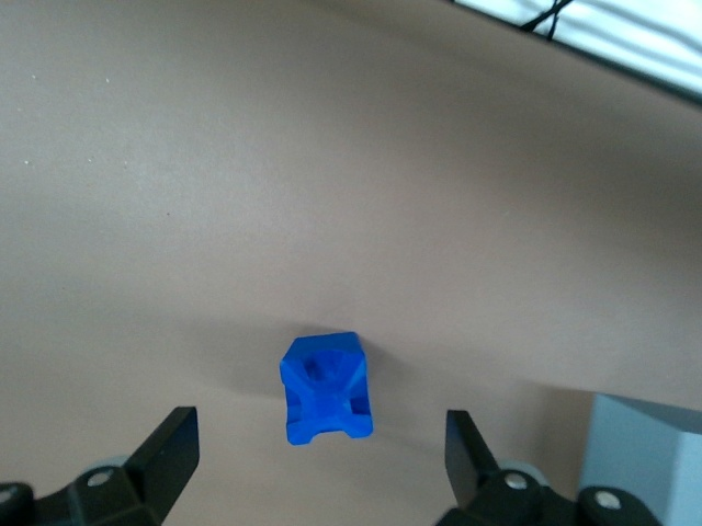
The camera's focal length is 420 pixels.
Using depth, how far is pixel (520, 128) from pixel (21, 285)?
37.2 cm.
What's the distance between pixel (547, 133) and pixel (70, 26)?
35.1 cm.
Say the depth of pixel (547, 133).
31.0 cm.
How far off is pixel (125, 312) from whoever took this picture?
29.3 cm.
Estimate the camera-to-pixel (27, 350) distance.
28.9 cm.
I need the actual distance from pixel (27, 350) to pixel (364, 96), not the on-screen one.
29.5 cm.
